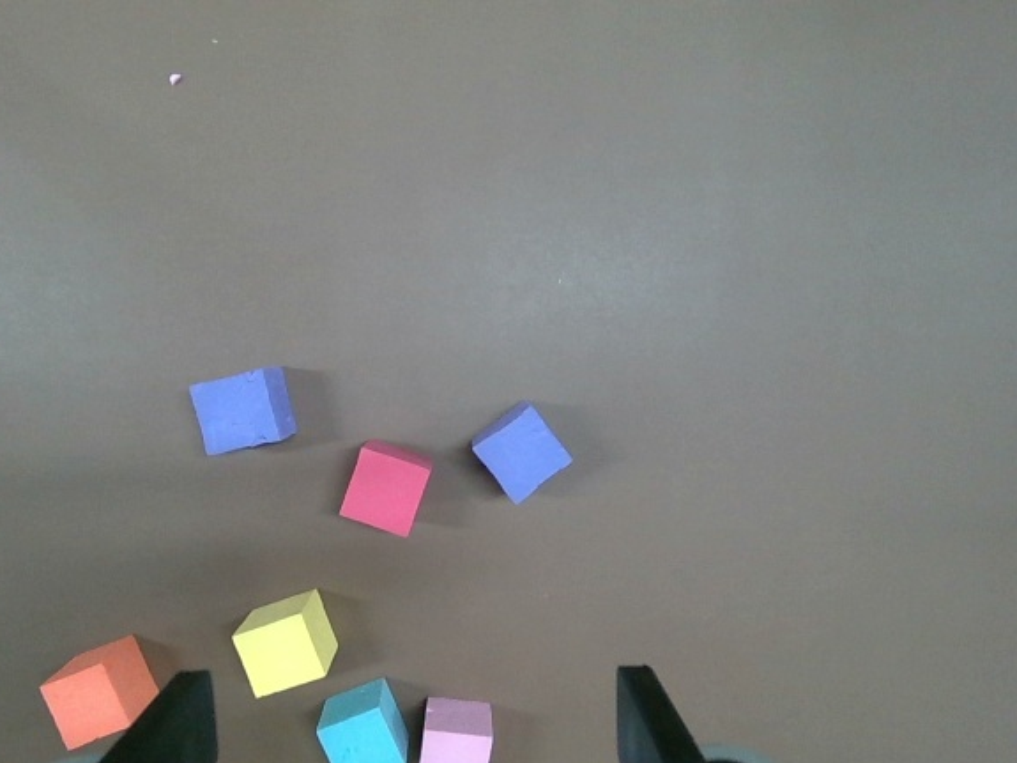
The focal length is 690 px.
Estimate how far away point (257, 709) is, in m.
0.643
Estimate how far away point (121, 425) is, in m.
0.612
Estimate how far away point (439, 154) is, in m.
0.582
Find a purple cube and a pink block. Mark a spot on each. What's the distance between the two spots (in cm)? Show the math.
Purple cube: pixel (243, 411), depth ≈ 55.4 cm
Pink block: pixel (389, 478), depth ≈ 55.8 cm
Difference across the image ≈ 13.1 cm
Depth difference = 55.8 − 55.4 = 0.4 cm
Total distance = √(difference across the image² + depth difference²) = √(13.1² + 0.4²) = 13.1 cm
